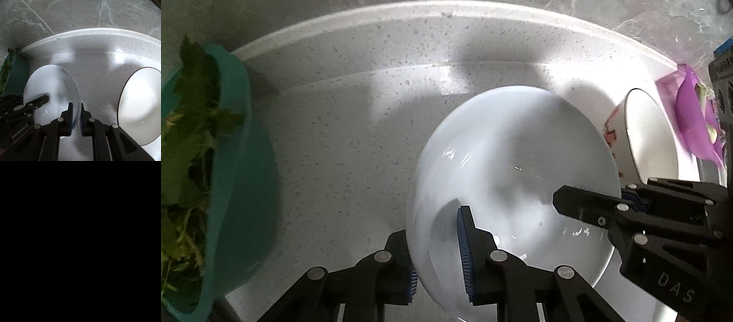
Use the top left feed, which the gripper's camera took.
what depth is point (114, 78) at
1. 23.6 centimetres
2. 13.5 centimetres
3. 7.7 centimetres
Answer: 2
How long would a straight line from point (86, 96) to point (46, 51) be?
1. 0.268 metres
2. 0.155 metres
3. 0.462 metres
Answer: 2
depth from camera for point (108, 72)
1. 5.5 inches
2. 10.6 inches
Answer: 1
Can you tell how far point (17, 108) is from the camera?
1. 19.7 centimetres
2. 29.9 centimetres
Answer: 1
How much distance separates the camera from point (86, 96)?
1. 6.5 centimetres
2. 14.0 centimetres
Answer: 2
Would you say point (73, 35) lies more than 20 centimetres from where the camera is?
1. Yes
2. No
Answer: 2
